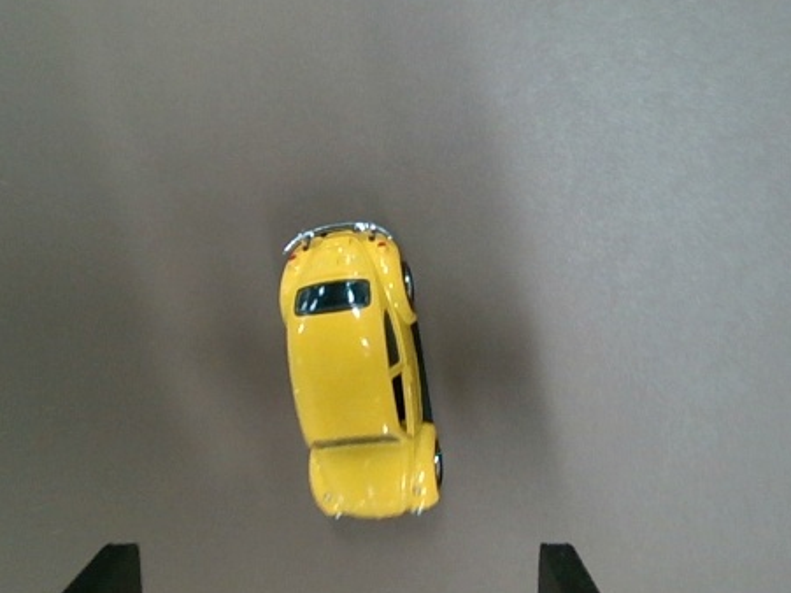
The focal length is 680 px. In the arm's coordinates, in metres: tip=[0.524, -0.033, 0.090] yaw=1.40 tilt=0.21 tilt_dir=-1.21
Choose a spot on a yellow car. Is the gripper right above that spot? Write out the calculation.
Yellow car: at (356, 371)
Going straight down, the gripper lands at: (390, 446)
Gap right in the picture ≈ -0.009 m
Gap up in the picture ≈ 0.028 m
Picture right, in the arm's axes = (cos(yaw), sin(yaw)) = (cos(1.40), sin(1.40)) = (0.170, 0.985)
Picture up, in the arm's axes = (-sin(yaw), cos(yaw)) = (-0.985, 0.170)
Move = gap right × picture right + gap up × picture up = -0.009 × (0.170, 0.985) + 0.028 × (-0.985, 0.170) = (-0.029, -0.004) m
New position = tip + move = (0.524, -0.033) + (-0.029, -0.004) = (0.495, -0.037) m
Length of the move = √((-0.029)² + (-0.004)²) = 0.029 m
Lined up (within 0.02 m)? 0.029 ≥ 0.02, so no
